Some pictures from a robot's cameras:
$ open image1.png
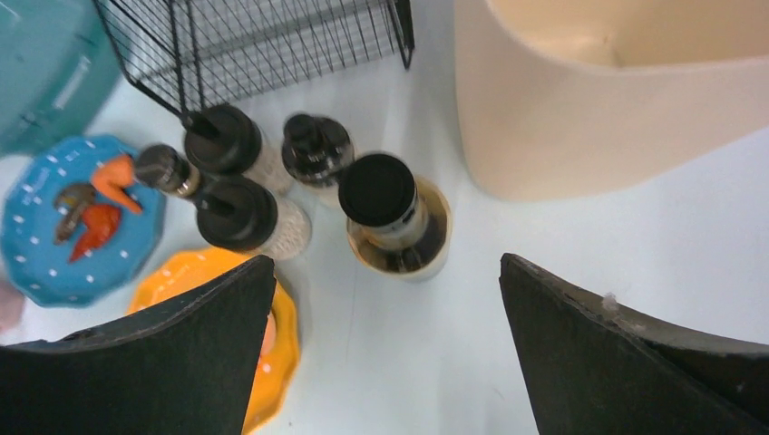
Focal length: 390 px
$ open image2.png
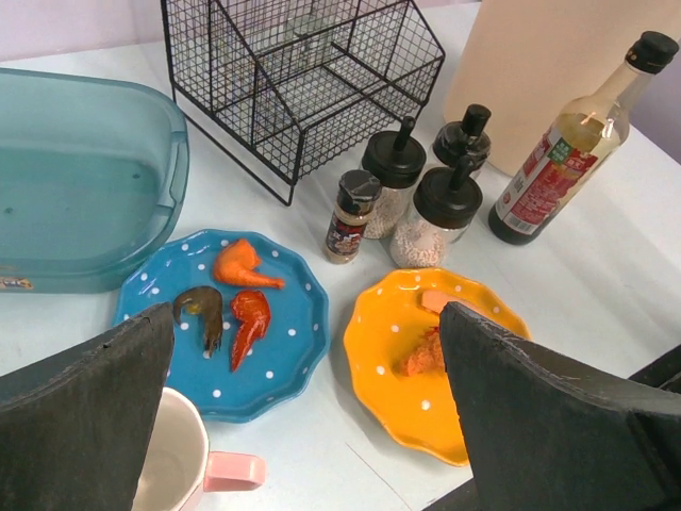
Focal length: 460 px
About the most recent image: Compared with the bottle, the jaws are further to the left in the image.
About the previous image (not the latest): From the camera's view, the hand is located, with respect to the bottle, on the right.
